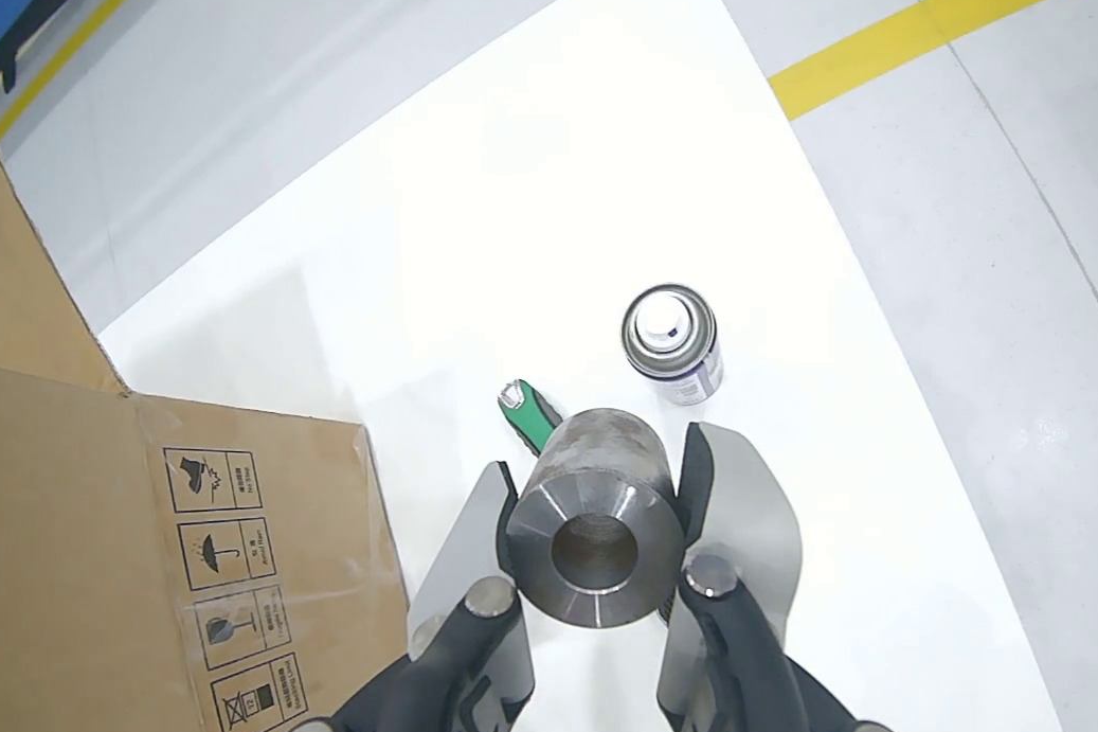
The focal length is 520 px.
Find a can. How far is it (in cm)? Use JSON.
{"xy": [671, 342], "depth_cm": 22.6}
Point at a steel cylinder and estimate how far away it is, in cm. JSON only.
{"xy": [590, 540], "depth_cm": 10.4}
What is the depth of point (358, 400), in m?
0.38
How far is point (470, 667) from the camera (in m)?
0.08
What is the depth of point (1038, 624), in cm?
74.7
